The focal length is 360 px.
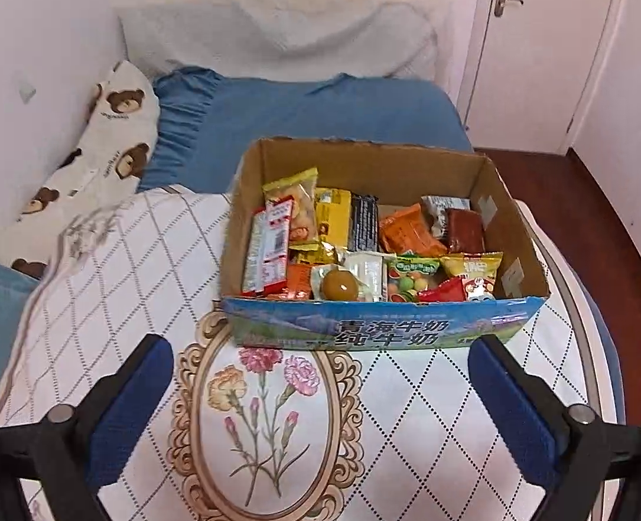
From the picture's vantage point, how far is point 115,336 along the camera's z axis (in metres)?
0.395

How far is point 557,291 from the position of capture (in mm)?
447

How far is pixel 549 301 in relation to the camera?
44.0 cm

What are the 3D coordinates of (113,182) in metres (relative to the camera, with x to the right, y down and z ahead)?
(-0.690, -0.247, 1.039)

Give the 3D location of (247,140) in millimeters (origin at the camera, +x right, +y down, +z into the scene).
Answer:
(-260, -422, 1218)

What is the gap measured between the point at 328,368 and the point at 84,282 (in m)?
0.366

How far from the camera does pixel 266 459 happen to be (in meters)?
0.332

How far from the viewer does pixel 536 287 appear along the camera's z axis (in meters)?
0.361

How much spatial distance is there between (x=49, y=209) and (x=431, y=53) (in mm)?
1686

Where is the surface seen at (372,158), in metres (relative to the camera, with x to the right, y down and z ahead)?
(0.070, -0.137, 0.470)

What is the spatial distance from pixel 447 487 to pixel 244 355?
266mm

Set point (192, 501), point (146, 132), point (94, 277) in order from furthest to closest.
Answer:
point (146, 132)
point (94, 277)
point (192, 501)

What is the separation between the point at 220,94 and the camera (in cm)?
141.0

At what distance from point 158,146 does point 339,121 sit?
0.692m

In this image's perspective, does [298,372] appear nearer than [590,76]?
Yes

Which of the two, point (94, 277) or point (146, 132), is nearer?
point (94, 277)

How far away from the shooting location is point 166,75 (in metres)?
1.465

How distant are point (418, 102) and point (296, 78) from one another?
0.572 meters

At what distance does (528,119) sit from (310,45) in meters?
1.348

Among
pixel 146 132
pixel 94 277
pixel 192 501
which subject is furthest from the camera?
pixel 146 132

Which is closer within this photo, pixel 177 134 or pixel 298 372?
pixel 298 372

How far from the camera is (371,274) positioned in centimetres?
40.1

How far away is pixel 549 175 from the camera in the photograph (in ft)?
5.963
